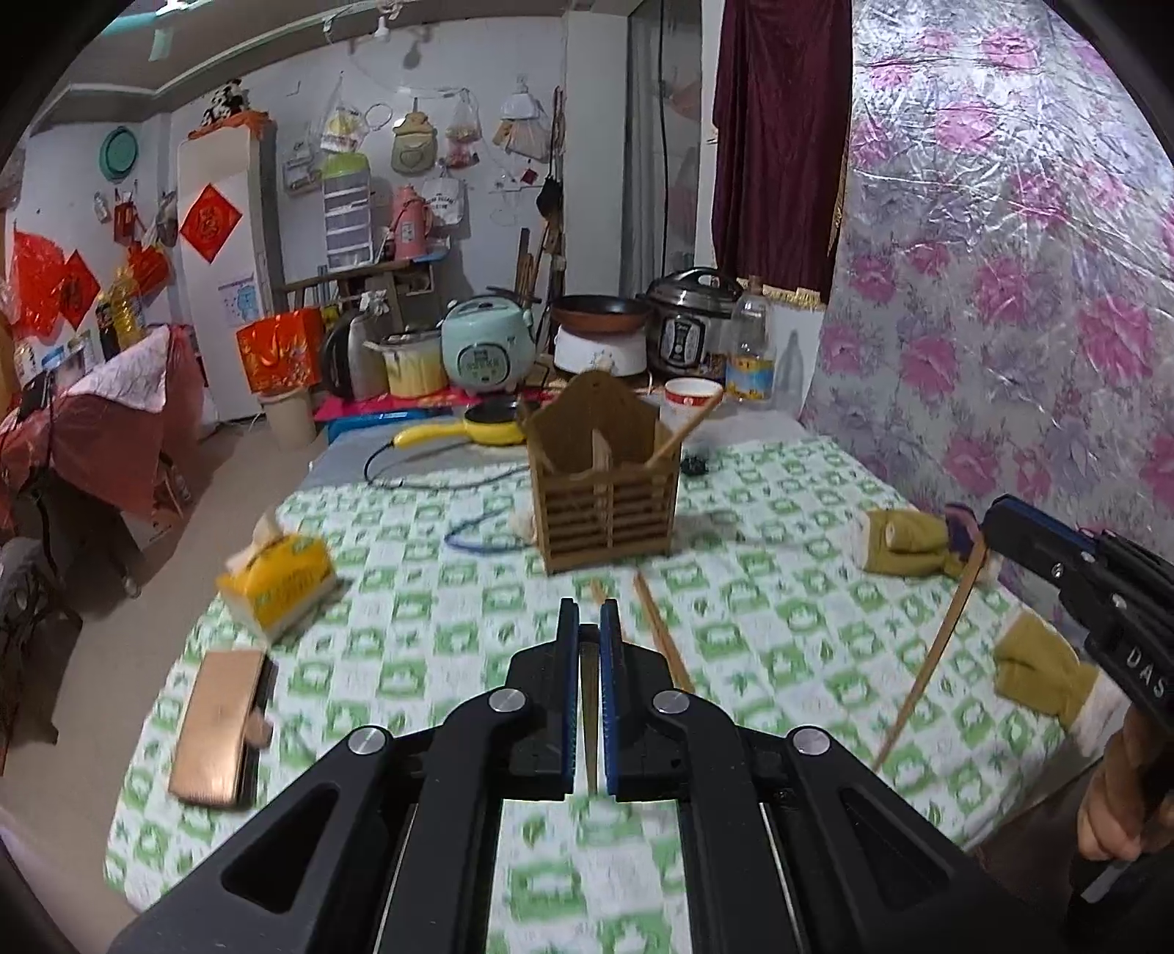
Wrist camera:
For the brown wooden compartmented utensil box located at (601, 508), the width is 147 mm.
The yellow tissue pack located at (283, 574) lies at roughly 370 mm from the camera.
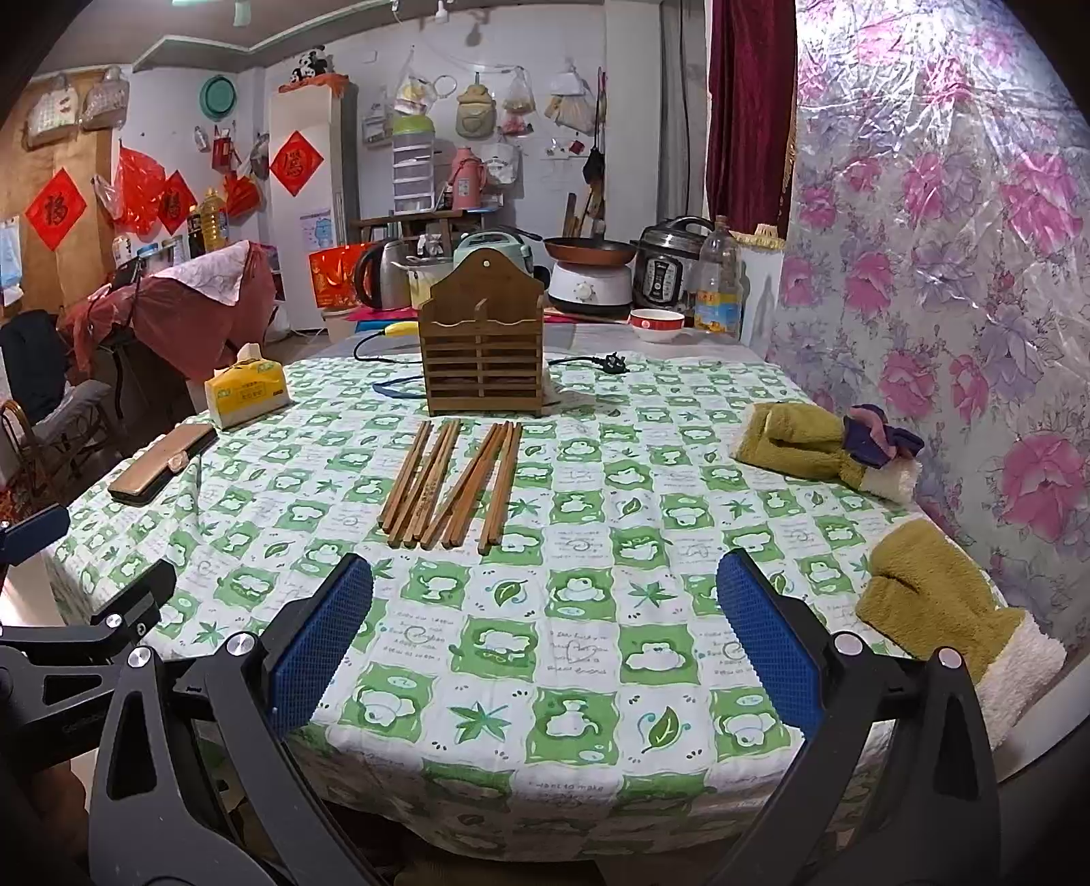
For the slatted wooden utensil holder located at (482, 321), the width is 144 mm.
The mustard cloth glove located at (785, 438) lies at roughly 375 mm from the camera.
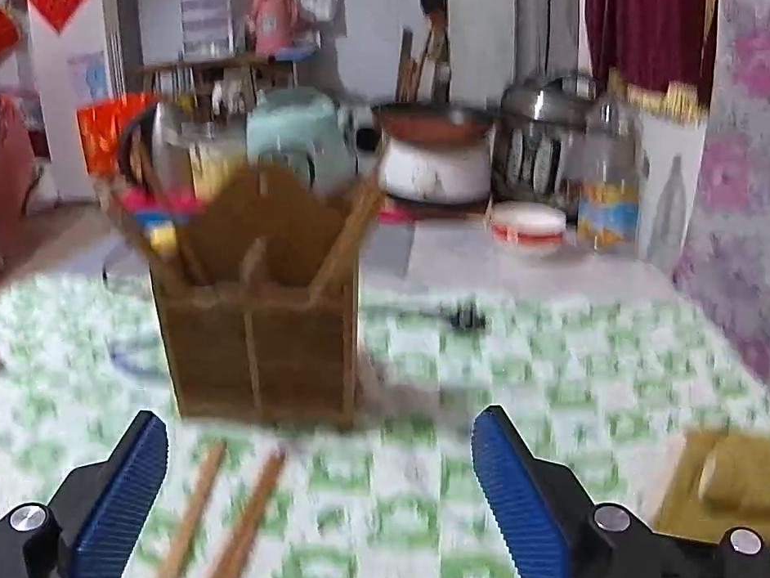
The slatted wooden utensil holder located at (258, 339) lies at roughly 358 mm from the camera.
